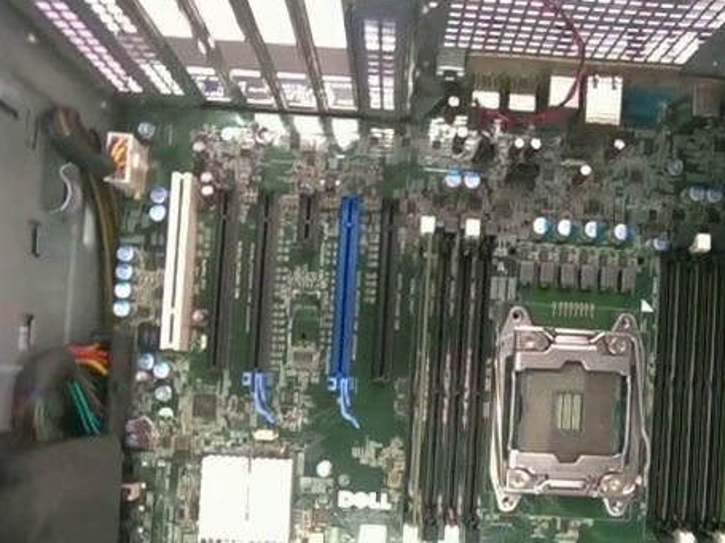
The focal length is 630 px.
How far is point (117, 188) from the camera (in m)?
0.305
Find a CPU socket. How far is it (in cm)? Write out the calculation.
Position in the image: (568, 416)
Opposite edges: (567, 495), (574, 330)
Size in pixels = √((574 - 567)² + (495 - 330)²) = 165 px
True size ≈ 8.3 cm
Distance = focal length × true size / size in pixels = 630 × 8.3 / 165 = 31.7 cm
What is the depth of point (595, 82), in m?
0.293
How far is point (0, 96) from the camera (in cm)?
22.8
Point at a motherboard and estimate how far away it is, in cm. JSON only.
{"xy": [440, 344], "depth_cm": 31.7}
